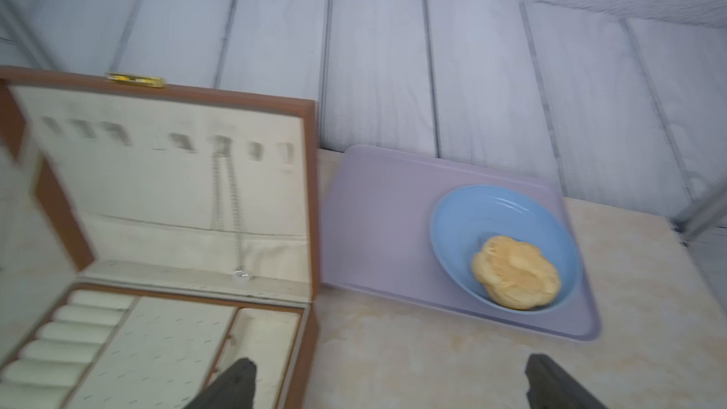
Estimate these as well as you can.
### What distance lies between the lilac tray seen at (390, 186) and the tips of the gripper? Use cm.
Close to 37.5 centimetres.

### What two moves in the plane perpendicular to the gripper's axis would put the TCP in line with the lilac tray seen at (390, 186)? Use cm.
Go 0.3 centimetres left and 9.8 centimetres down.

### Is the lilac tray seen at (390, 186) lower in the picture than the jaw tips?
No.

